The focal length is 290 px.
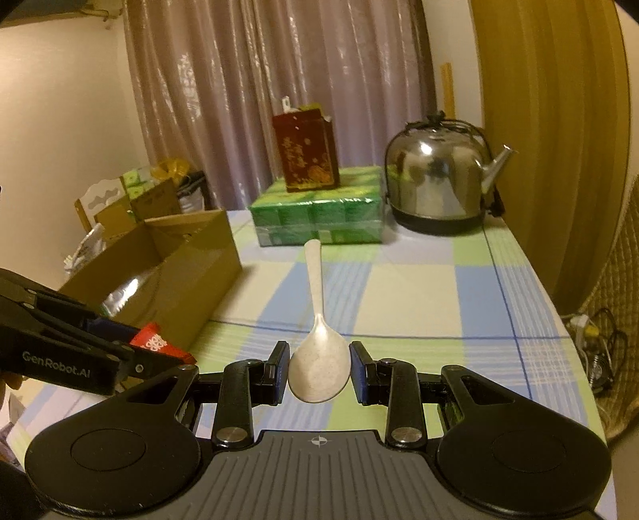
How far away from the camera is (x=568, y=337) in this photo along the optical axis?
29.6 cm

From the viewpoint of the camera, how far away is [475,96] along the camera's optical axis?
1.879ft

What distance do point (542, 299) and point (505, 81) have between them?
1.685ft

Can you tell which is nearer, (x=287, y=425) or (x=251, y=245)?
(x=287, y=425)

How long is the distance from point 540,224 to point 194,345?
86.2 centimetres

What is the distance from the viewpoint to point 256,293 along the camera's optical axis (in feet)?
1.636

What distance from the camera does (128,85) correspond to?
4.735 feet

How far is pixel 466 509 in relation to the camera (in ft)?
0.113

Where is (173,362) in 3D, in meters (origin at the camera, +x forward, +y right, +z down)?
(0.167, -0.092, 0.054)

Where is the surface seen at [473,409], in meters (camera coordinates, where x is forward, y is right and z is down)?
(0.062, 0.038, 0.033)

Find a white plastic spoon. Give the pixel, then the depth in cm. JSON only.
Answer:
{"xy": [317, 360], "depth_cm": 13.7}

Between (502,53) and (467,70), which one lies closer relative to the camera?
(502,53)

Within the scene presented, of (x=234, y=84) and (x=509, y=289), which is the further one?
(x=234, y=84)

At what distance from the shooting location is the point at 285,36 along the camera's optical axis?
1180 millimetres

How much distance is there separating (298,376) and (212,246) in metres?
0.380

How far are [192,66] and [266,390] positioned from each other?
192.8 cm

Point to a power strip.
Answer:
[587, 324]

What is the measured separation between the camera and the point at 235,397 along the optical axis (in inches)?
2.88

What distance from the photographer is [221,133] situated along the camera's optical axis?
1546 millimetres
